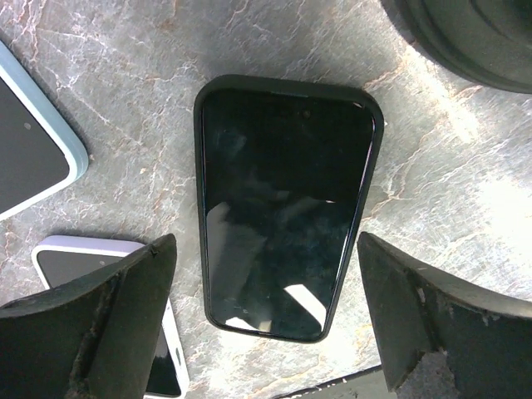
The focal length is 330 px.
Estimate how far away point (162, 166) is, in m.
0.16
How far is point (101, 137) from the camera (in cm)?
15.3
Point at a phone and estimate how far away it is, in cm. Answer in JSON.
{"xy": [287, 150], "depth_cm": 13.5}
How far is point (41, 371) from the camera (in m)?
0.06
